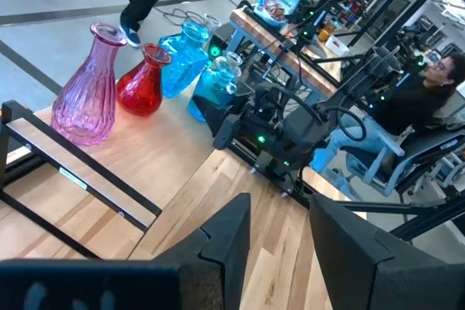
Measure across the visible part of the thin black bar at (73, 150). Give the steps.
Real span ≈ 20.0 cm
Endpoints: (5, 102), (161, 211)
Apparent span = √((161 - 5)² + (211 - 102)²) = 190 px
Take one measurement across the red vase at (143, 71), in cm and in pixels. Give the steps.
Real span ≈ 10.5 cm
Endpoints: (134, 113), (150, 43)
Apparent span = √((150 - 134)² + (113 - 43)²) = 72 px
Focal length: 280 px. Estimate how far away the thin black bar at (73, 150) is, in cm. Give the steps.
Distance = focal length · real span / apparent span = 280 · 20.0 / 190 = 29.5 cm
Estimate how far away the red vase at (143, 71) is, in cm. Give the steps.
Distance = focal length · real span / apparent span = 280 · 10.5 / 72 = 40.8 cm
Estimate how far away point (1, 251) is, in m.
0.356
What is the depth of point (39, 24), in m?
1.862
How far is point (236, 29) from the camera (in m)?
1.656
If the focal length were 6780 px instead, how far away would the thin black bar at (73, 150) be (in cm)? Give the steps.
Distance = focal length · real span / apparent span = 6780 · 20.0 / 190 = 713.7 cm
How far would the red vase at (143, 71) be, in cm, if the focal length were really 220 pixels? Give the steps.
Distance = focal length · real span / apparent span = 220 · 10.5 / 72 = 32.1 cm
